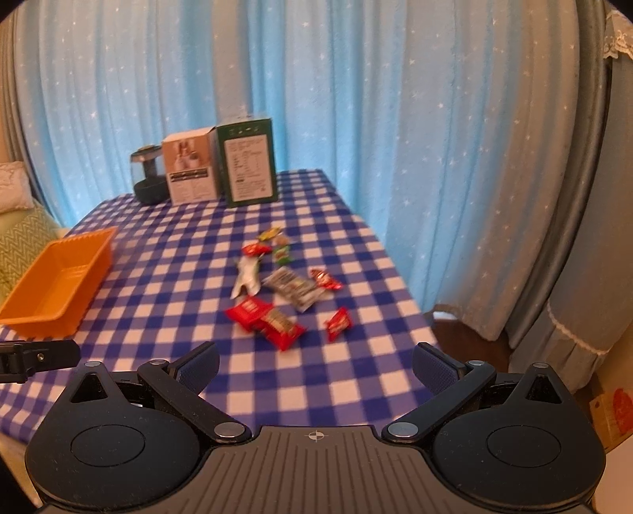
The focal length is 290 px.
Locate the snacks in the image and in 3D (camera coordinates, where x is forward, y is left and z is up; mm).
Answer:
(285,293), at (414, 43, -27)

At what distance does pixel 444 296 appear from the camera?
128.3 centimetres

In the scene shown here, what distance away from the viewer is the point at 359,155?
3.085ft

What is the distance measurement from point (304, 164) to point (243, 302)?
684mm

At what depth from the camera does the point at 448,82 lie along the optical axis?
0.707 metres

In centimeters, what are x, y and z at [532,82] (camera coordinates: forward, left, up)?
(65.3, -75.3, 66.7)

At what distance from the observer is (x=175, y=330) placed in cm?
37.6

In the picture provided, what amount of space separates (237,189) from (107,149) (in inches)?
32.92

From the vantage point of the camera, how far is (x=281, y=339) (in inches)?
13.33

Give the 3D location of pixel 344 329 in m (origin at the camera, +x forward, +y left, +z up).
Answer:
(0.373, -0.036, -0.071)

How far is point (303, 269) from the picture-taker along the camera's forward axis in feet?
1.580

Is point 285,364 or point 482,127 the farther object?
point 482,127

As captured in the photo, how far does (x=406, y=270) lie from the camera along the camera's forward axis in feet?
3.733

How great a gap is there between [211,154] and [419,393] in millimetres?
704

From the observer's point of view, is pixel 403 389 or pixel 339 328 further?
pixel 339 328

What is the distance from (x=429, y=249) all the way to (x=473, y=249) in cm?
24.1

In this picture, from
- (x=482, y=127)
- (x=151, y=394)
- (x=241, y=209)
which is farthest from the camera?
(x=482, y=127)

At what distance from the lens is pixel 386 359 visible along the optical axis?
330 millimetres
